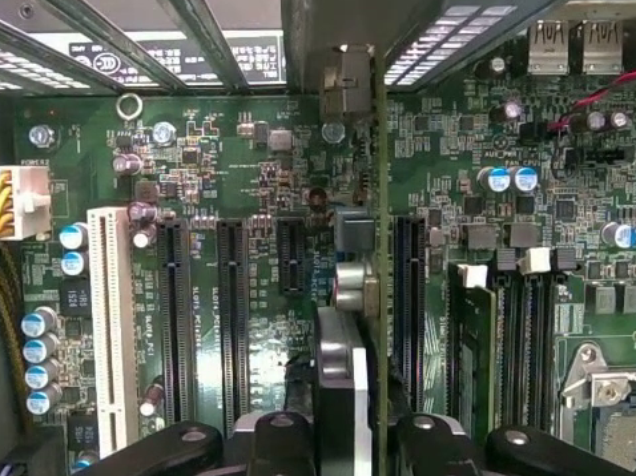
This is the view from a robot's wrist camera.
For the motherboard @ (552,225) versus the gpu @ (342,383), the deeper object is the motherboard.
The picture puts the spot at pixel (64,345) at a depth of 18.3 cm.
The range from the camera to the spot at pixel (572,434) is 19.6 cm.
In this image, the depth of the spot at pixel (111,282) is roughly 17.1 cm.
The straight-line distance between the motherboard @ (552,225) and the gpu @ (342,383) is 11.1 cm.
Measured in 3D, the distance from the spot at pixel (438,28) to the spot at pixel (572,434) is 16.4 cm.
